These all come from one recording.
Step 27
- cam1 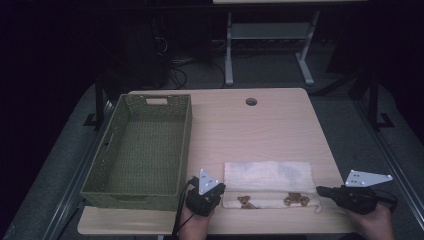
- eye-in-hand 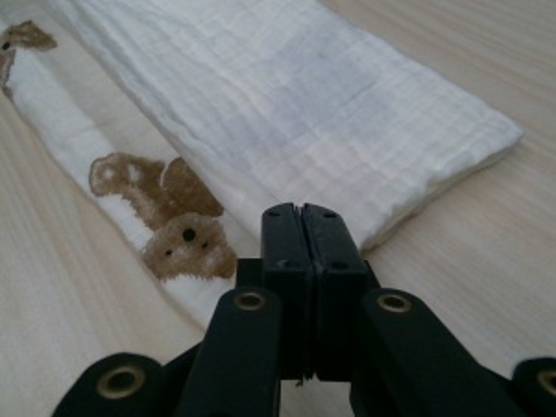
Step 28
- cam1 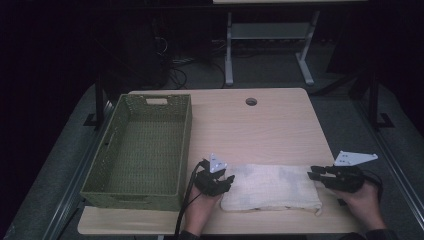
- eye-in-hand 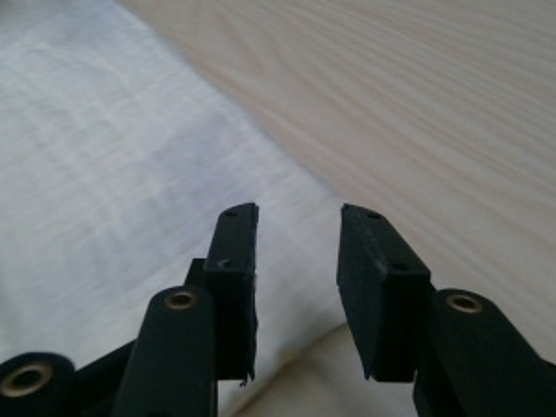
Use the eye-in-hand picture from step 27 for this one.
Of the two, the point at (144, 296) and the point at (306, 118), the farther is the point at (306, 118).
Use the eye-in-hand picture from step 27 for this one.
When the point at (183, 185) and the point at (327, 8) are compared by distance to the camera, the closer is the point at (183, 185).
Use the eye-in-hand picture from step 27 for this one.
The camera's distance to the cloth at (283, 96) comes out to 19cm.
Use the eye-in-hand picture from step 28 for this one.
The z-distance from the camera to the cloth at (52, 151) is 18cm.
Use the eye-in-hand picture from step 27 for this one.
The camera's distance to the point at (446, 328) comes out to 6cm.
